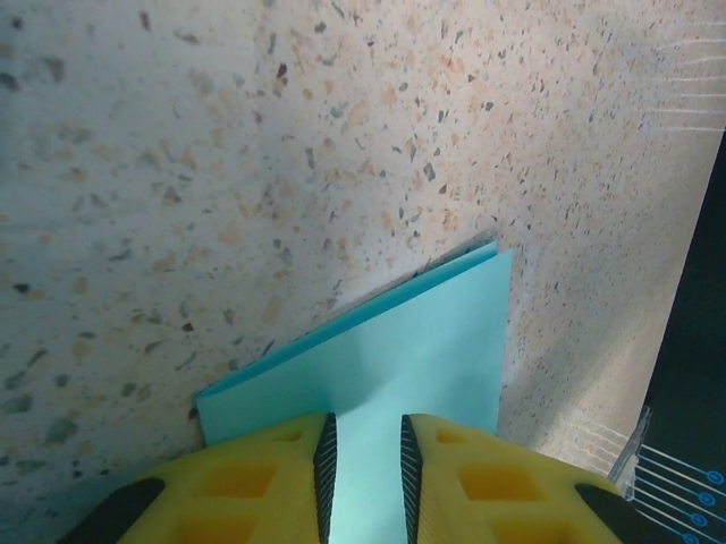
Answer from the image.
the spot at (622, 219) z-depth (centimetres) = 23.9
the spot at (381, 521) or the spot at (456, 435) in front = spot at (456, 435)
3D dist the spot at (456, 435) to the spot at (374, 135) (centimetres) = 5.8
depth at the spot at (211, 254) (centimetres) = 6.8
the spot at (687, 414) distance to camera (centimetres) = 56.1
camera-to-spot at (374, 135) distance (centimetres) = 8.7
depth at the spot at (205, 473) (centimetres) = 6.6
